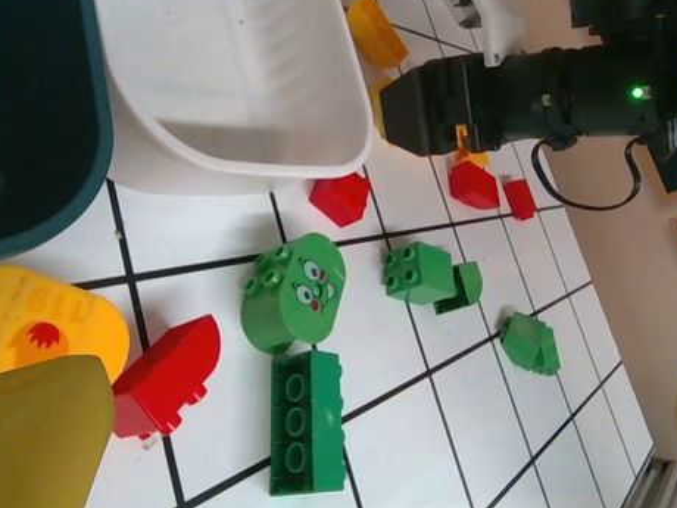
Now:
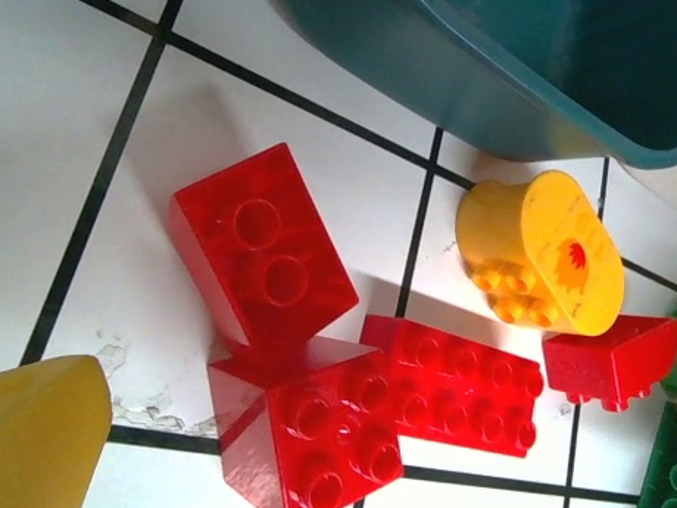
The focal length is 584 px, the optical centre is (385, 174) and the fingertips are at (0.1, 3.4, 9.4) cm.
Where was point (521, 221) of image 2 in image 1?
out of view
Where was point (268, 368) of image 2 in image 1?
out of view
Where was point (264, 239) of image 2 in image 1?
out of view
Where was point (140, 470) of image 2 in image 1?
out of view
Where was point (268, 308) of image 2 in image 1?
out of view
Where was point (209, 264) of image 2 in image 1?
out of view
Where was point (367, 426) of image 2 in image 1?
out of view
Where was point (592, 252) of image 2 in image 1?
[65, 319]
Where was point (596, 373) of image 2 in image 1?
[133, 415]
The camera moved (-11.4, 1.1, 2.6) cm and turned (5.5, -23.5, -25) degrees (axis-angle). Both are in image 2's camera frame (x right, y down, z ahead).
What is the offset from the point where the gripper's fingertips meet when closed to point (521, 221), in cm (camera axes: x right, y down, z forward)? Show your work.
Same point in image 1: out of view, so can't triangulate
Estimated depth ≈ 18.8 cm
Right of the camera = (x − centre x) × depth ÷ focal length = (521 − 385) × 18.8 ÷ 584 = 4.4 cm
Down from the camera = (y − centre y) × depth ÷ focal length = (221 − 174) × 18.8 ÷ 584 = 1.5 cm
Offset = (right, down, depth) − fingertips = (4.4, 1.5, 18.8) − (0.1, 3.4, 9.4) = (4.3, -1.9, 9.4) cm
Between the fingers? no
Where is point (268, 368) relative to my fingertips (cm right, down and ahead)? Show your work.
Same point in image 1: out of view, so can't triangulate
Estimated depth ≈ 13.9 cm
Right of the camera = (x − centre x) × depth ÷ focal length = (268 − 385) × 13.9 ÷ 584 = -2.8 cm
Down from the camera = (y − centre y) × depth ÷ focal length = (368 − 174) × 13.9 ÷ 584 = 4.6 cm
Offset = (right, down, depth) − fingertips = (-2.8, 4.6, 13.9) − (0.1, 3.4, 9.4) = (-2.9, 1.2, 4.5) cm
Between the fingers? no
